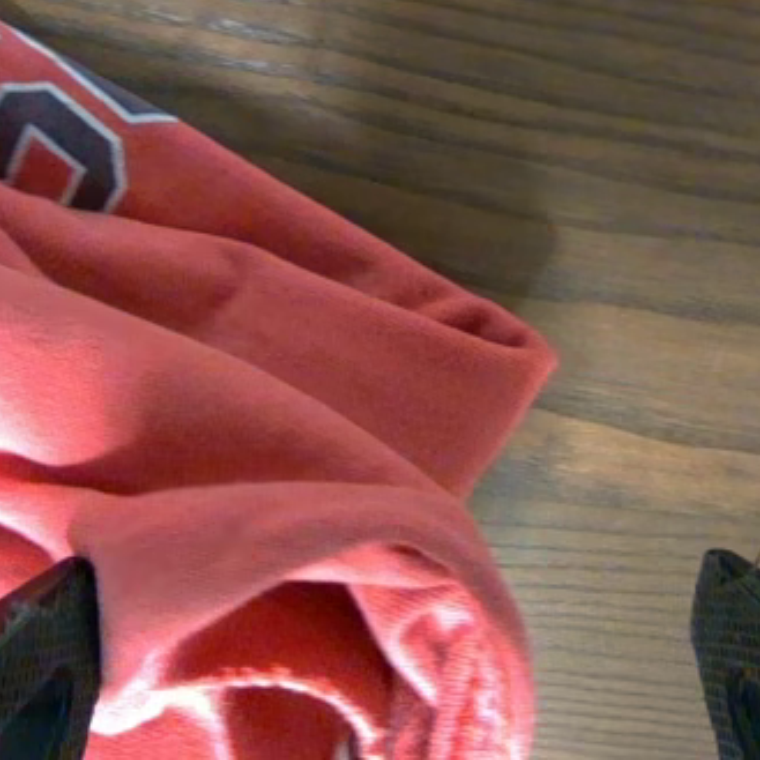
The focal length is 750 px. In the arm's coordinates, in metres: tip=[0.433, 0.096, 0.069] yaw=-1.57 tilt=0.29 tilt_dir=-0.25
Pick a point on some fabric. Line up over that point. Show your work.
Fabric: pixel (42, 347)
Going straight down, the gripper lands at: (369, 443)
Error right in the picture ~ -0.051 m
Error up in the picture ~ 0.031 m
Picture right, in the arm's axes = (cos(yaw), sin(yaw)) = (cos(-1.57), sin(-1.57)) = (0.001, -1.000)
Picture up, in the arm's axes = (-sin(yaw), cos(yaw)) = (1.000, 0.001)
Move = error right * picture right + error up * picture up = -0.051 * (0.001, -1.000) + 0.031 * (1.000, 0.001) = (0.031, 0.051) m
New position = tip + move = (0.433, 0.096) + (0.031, 0.051) = (0.464, 0.147) m
Distance to move = sqrt(0.031**2 + 0.051**2) = 0.060 m
Lined up before the move (within 0.02 m)? 0.060 >= 0.02, so no
